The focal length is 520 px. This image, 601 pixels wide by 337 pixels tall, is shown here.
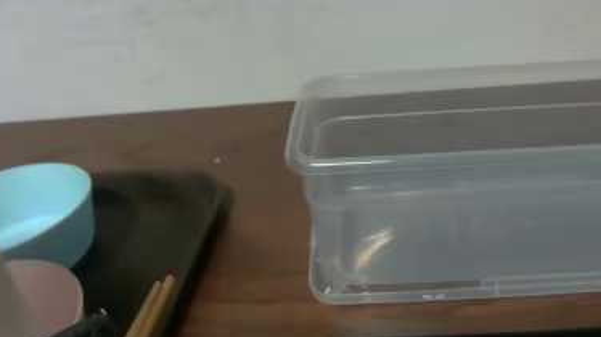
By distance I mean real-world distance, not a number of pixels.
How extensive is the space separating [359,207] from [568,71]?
20.3 centimetres

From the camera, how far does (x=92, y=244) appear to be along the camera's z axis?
42.3 cm

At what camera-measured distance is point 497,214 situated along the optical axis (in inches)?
11.88

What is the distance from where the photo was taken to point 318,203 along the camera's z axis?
299mm

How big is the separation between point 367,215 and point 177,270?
0.152 metres

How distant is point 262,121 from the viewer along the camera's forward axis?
1.913 ft

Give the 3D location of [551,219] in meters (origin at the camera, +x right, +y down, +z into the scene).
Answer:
(0.153, 0.031, 0.300)

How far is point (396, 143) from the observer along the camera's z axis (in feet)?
1.294

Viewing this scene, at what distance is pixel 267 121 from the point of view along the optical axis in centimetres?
58.1

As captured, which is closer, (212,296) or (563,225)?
(563,225)

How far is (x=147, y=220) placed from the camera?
1.447 ft

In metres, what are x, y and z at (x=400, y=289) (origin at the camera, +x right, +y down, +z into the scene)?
(0.065, 0.078, 0.328)

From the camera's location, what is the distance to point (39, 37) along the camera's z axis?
24.11 inches

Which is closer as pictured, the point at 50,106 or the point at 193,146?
the point at 193,146

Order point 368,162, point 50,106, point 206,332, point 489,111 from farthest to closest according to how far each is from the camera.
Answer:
point 50,106 > point 489,111 > point 206,332 > point 368,162

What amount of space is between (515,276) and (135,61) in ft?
1.566

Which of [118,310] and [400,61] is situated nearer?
[118,310]

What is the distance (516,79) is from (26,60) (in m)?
0.534

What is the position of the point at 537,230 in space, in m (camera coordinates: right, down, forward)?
(0.144, 0.038, 0.302)

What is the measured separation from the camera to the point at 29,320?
0.259m

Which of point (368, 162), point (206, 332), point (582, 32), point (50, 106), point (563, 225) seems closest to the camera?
point (368, 162)

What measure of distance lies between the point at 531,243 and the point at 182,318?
8.85 inches

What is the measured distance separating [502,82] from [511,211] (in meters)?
0.116
